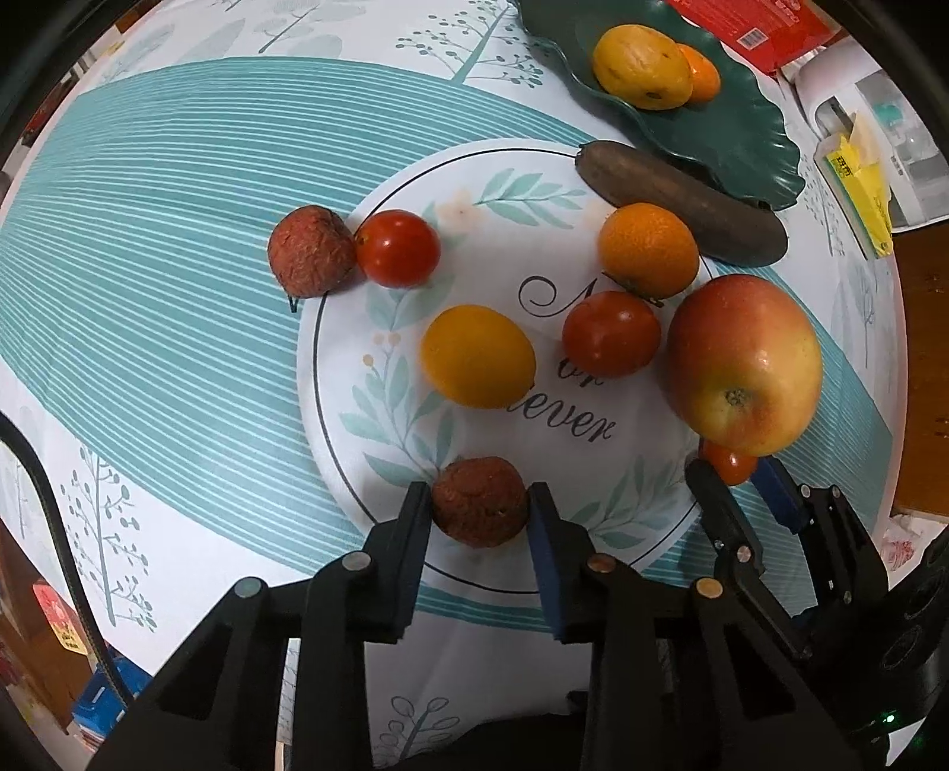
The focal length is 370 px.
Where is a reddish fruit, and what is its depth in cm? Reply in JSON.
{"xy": [397, 247], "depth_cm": 10.4}
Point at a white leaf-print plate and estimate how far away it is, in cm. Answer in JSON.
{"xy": [512, 212], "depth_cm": 13.2}
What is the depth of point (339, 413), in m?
0.123
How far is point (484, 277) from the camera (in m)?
0.131
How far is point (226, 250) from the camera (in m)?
0.113
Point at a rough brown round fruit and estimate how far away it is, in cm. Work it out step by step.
Pixel: (479, 496)
Opposite edges: (433, 505), (527, 499)
Span in the image = sqrt((527 - 433)^2 + (505 - 499)^2) = 94 px
Real span ≈ 2.9 cm
Distance from the camera = focal length * real span / span in the image = 370 * 2.9 / 94 = 11.4 cm
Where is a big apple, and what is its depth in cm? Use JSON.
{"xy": [742, 370], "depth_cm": 9.4}
